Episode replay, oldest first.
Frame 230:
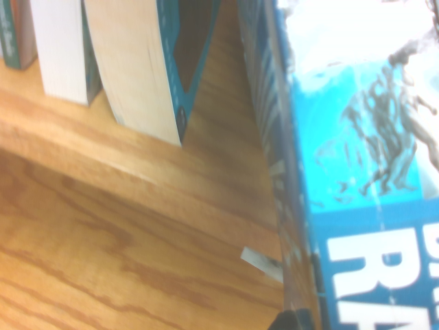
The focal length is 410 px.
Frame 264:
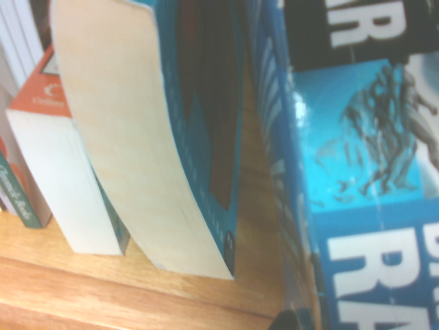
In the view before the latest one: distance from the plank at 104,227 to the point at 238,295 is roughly 21 cm
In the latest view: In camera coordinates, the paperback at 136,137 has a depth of 13 cm.
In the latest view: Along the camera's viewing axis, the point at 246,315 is 18 cm out.
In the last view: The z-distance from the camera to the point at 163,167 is 14 cm.
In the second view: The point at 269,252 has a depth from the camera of 21 cm.
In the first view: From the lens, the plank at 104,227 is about 57 cm away.
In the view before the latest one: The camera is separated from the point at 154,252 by 57 cm.
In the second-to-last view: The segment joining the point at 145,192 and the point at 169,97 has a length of 5 cm.
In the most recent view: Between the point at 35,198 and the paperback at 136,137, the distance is 7 cm.
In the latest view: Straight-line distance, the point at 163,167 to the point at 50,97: 4 cm.
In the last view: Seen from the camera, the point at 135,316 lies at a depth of 17 cm.
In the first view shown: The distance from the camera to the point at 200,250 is 60 cm.
